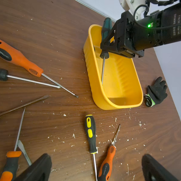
Prompt: Need to align with the teal screwdriver at [106, 29]: what's my horizontal and vertical correction? I need it in cm. Use a full sentence.
Response: Aligning the claw with the teal screwdriver at [106, 29] in the tool frame takes 3.3 centimeters to the right and 12.0 centimeters up.

Prompt: To get my fingers lined up with the black-yellow screwdriver at [90, 133], which way and how far do I move sideways? I need it in cm. Use a full sentence.
Response: I need to move sideways to line up with the black-yellow screwdriver at [90, 133], and the move is 1.1 centimeters to the left.

Prompt: Euclidean distance, fingertips → the yellow box at [122, 106]? I need it in cm. Use a full sentence.
Response: The gap between the jaw tips and the yellow box at [122, 106] is about 18.0 centimeters.

Prompt: Tell me how much farther the gripper must advance to line up with the teal screwdriver at [106, 29]. I need it in cm. Use a full sentence.
Response: Counting only the direction the gripper points, the teal screwdriver at [106, 29] is ahead of the jaw tips by 28.4 centimeters.

